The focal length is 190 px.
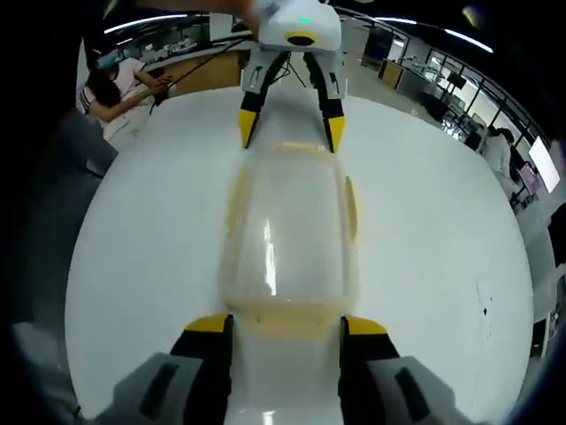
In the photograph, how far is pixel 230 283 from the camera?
5.52 inches

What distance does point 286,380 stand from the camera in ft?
0.350

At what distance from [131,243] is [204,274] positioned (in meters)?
0.095

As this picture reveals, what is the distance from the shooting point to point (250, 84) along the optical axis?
0.165m

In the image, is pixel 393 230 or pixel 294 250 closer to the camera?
pixel 294 250

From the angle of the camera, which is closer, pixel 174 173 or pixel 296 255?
pixel 296 255

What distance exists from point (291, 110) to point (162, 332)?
353 mm

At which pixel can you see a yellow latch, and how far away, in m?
[352, 208], 0.184 m

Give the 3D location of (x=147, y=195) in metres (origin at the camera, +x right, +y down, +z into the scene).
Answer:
(-0.161, -0.038, 0.174)

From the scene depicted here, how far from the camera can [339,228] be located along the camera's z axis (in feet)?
0.540

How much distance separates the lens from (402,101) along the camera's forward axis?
2.643m

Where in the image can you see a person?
(115, 85)

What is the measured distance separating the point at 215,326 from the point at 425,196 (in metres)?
0.291

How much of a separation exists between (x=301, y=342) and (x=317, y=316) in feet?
0.080

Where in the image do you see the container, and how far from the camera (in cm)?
[292, 230], 15.9 cm

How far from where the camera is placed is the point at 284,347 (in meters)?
0.120

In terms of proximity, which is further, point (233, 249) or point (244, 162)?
point (244, 162)

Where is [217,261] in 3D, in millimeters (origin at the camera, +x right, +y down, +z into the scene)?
(-56, 29, 148)

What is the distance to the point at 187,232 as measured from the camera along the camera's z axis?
0.158 metres

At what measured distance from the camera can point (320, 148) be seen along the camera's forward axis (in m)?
0.227
